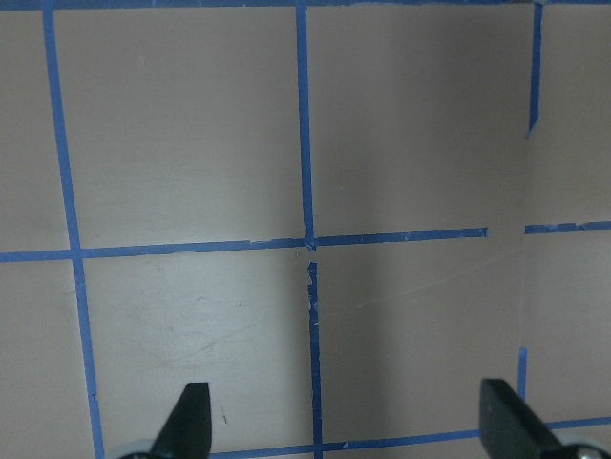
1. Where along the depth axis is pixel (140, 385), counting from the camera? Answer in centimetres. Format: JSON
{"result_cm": 49.4}
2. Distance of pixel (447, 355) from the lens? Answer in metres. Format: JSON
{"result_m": 0.516}
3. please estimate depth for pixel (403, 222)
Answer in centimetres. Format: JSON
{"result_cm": 48.2}
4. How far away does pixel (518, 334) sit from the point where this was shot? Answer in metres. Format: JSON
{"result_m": 0.518}
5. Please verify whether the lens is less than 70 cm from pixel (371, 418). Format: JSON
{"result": true}
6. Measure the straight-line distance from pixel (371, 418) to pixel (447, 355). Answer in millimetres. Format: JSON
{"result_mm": 115}
